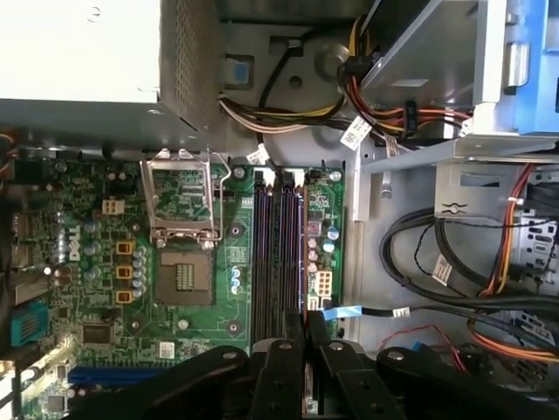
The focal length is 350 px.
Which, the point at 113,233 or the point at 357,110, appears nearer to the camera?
the point at 357,110

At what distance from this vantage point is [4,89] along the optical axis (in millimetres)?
113

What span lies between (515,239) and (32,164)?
1.241 ft

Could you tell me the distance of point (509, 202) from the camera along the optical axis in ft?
0.714

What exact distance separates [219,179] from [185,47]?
0.369 feet

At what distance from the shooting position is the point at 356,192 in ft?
0.878

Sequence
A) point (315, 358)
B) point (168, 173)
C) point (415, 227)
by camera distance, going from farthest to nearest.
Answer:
point (415, 227) → point (168, 173) → point (315, 358)

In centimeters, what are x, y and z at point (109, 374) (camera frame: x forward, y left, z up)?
(26.2, 13.1, -12.3)

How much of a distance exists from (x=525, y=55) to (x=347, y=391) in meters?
0.116

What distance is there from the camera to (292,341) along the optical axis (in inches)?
4.74

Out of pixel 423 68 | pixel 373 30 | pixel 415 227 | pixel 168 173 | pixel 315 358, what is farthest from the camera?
pixel 415 227

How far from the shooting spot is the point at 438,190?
0.722ft

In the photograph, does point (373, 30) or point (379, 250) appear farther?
point (379, 250)

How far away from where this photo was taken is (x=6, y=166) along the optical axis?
220 mm

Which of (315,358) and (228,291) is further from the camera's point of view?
(228,291)

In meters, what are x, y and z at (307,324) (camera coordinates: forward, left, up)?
(0.144, -0.011, -0.046)

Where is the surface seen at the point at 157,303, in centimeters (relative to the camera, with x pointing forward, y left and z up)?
(26.1, 9.3, -6.7)

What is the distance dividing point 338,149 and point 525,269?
179 millimetres

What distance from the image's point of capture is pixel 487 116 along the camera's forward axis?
116 mm

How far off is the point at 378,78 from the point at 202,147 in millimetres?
114

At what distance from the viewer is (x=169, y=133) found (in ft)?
0.577

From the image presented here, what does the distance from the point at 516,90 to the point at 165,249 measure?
0.231m

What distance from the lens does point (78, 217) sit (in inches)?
10.16
